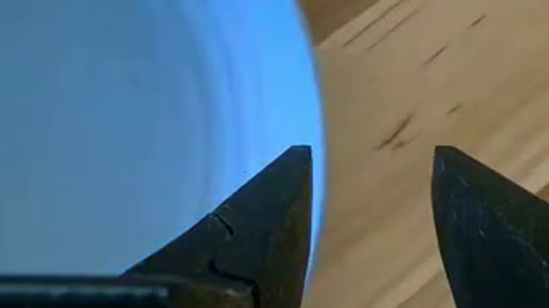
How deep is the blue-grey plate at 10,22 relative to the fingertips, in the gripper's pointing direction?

about 0.028 meters

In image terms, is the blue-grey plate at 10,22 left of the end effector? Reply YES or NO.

YES

